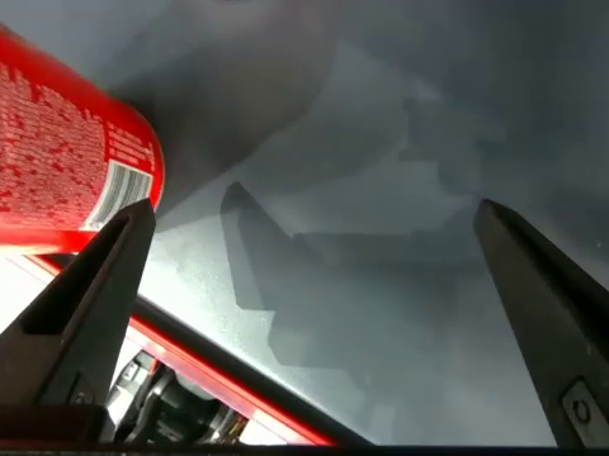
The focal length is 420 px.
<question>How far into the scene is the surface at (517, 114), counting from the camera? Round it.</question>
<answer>17 cm</answer>
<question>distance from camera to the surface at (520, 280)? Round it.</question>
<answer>10 cm</answer>
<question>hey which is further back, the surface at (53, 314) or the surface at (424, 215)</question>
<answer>The surface at (424, 215)</answer>
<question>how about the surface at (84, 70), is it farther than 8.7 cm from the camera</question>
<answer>Yes</answer>
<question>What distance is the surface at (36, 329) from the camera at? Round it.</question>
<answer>8 cm</answer>
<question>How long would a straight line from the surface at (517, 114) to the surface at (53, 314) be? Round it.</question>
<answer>17 cm</answer>
